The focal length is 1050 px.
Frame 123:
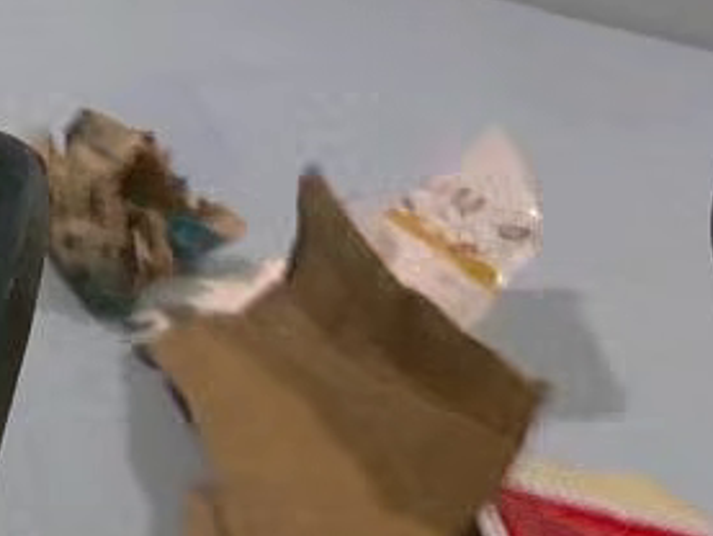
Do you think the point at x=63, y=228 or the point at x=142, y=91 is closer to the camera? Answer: The point at x=63, y=228
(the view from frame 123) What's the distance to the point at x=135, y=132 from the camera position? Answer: 36.7 centimetres
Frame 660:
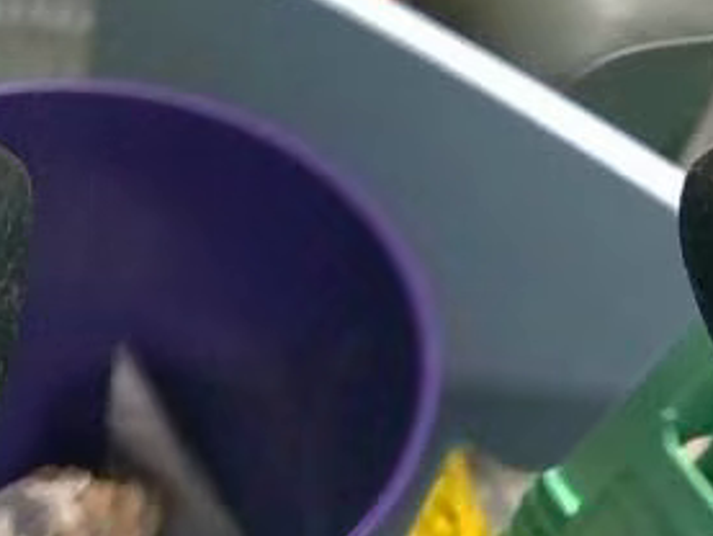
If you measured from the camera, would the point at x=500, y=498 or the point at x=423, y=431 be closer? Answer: The point at x=423, y=431
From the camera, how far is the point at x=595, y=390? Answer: 52.7 centimetres
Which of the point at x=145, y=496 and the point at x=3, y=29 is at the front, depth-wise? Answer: The point at x=145, y=496
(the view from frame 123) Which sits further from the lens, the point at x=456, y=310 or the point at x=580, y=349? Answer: The point at x=580, y=349
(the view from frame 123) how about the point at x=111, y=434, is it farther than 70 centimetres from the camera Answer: Nope
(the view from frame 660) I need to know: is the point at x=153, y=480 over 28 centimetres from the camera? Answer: Yep
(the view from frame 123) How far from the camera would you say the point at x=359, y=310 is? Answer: 32.2 centimetres
